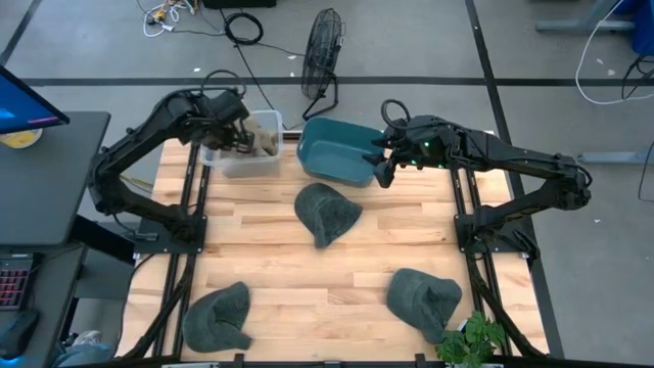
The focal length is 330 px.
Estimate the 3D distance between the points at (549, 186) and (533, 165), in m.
0.149
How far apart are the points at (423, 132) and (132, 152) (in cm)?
55.3
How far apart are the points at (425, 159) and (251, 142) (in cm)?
40.3
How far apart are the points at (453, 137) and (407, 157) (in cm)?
10.7
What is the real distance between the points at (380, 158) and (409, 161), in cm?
6.2
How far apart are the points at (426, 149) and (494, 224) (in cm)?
40.2
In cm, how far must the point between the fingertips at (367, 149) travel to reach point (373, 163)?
5.1
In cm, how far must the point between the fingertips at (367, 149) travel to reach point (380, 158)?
8.5
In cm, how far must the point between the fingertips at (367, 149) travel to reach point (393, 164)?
10.3
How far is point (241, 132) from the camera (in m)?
0.780
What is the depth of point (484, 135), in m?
0.632
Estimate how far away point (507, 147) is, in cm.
63.5
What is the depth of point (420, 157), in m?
0.686
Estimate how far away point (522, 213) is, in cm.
80.4
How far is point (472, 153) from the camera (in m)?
0.615
